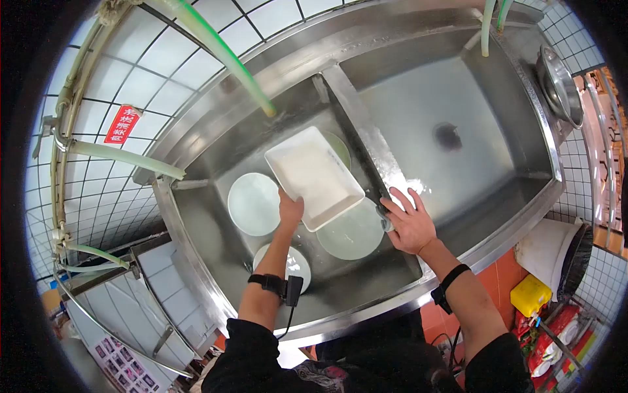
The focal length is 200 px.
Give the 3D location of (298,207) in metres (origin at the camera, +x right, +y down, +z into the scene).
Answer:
(-0.087, 0.014, 0.531)

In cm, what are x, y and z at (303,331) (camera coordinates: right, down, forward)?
(-8.4, 39.0, 51.7)

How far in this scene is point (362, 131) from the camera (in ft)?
1.441

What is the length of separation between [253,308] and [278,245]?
15.7 centimetres

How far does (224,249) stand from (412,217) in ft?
2.319

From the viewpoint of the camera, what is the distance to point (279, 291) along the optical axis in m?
0.384

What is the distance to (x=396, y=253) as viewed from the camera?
666 mm

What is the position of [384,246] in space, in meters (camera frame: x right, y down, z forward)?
(0.189, 0.155, 0.687)

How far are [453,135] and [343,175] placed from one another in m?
0.475

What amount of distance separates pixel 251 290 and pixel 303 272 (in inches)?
15.95

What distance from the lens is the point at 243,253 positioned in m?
0.741

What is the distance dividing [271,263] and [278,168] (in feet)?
1.132

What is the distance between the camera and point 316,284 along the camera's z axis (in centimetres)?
73.4

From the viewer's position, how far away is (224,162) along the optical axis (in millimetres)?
708

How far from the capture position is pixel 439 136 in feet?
2.216

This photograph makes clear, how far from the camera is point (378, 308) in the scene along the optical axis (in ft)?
1.595

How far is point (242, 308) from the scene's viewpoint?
0.326 m
